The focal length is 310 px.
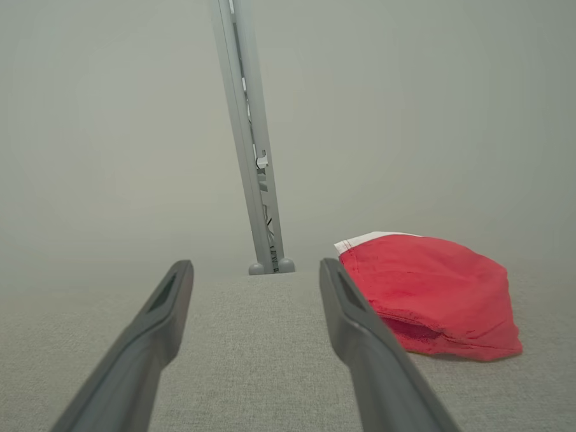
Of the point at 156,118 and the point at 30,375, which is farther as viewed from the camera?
the point at 156,118

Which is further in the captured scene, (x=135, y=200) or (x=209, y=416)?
(x=135, y=200)

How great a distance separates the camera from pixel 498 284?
30.2 cm

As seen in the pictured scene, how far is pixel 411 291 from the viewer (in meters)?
0.318

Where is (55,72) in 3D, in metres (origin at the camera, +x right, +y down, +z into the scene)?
(-0.485, -0.303, 0.596)

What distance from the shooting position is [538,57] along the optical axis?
1.921 feet

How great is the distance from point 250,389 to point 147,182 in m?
0.558

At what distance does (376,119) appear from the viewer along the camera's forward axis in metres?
0.637

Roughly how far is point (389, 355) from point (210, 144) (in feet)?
2.095

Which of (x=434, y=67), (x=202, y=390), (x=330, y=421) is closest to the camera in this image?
(x=330, y=421)

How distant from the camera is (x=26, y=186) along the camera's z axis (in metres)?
0.684

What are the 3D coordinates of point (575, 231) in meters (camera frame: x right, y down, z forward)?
(0.594, 0.032, 0.702)

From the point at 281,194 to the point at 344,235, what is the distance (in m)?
0.169

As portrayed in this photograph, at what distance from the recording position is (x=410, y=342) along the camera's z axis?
28.4 centimetres

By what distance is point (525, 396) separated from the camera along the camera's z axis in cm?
23.7

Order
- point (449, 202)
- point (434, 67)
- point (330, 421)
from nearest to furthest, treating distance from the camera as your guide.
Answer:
point (330, 421), point (434, 67), point (449, 202)

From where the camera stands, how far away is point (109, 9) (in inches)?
22.04

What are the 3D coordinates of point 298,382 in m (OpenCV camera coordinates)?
(0.008, 0.138, 0.263)

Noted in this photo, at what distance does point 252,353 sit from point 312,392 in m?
0.070

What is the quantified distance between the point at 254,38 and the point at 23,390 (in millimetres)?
631

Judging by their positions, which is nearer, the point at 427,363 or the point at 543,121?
the point at 427,363

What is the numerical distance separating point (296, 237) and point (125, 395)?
681 millimetres

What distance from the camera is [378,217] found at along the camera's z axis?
2.334ft
